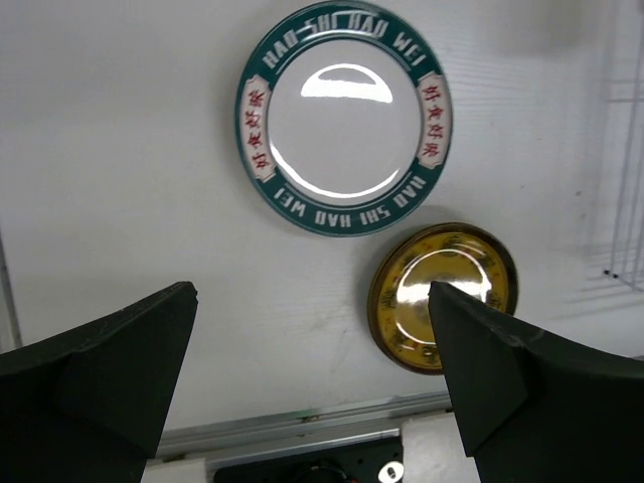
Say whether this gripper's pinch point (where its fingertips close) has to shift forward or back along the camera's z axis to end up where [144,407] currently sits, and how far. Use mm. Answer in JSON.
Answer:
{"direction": "back", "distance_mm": 39}

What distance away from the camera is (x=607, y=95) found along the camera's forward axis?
393 millimetres

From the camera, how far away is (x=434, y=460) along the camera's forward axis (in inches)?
17.37

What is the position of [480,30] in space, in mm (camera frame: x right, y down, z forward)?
(139, -193, 348)

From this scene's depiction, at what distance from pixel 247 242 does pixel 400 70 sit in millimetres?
192

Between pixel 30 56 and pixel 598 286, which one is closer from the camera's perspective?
pixel 30 56

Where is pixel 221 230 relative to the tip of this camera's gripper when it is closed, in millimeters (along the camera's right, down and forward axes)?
(-81, -30, 183)

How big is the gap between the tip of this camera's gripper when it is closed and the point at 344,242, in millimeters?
213

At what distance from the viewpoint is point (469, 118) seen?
0.363 metres

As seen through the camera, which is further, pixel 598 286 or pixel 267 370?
pixel 598 286

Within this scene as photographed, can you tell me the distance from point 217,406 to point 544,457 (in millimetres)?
344

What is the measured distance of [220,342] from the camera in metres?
0.354

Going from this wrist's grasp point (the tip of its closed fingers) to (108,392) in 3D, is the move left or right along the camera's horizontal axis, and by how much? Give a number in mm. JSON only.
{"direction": "left", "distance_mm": 45}

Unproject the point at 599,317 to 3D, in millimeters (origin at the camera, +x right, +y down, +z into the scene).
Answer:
(321, 82, 455)

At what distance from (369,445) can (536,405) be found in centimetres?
39.2

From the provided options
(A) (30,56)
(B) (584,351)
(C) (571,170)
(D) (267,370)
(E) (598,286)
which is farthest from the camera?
(E) (598,286)

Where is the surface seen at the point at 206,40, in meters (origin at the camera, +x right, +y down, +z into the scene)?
(-0.090, -0.158, 0.298)

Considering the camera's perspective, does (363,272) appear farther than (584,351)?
Yes

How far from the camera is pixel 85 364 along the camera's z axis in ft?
0.273

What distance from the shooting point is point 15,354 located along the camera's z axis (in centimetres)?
8.2

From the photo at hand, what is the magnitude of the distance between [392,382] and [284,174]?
0.795 ft

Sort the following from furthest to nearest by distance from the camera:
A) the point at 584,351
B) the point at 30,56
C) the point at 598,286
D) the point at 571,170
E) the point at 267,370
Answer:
the point at 598,286, the point at 571,170, the point at 267,370, the point at 30,56, the point at 584,351

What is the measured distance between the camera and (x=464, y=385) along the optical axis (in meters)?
0.114

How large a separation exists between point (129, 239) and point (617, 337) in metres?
0.546

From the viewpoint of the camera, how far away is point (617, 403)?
0.180 ft

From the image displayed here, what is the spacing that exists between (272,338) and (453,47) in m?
0.308

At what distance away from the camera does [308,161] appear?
0.323 metres
